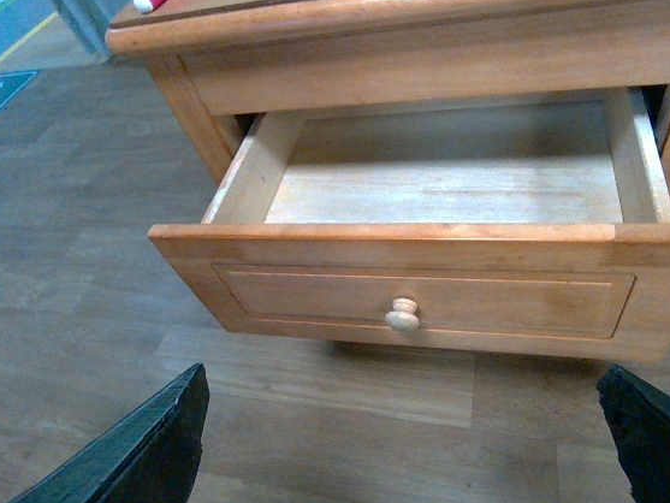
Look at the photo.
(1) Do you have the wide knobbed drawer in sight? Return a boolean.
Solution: true
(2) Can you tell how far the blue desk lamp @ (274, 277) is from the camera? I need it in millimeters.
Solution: I can't tell, because I don't see any blue desk lamp.
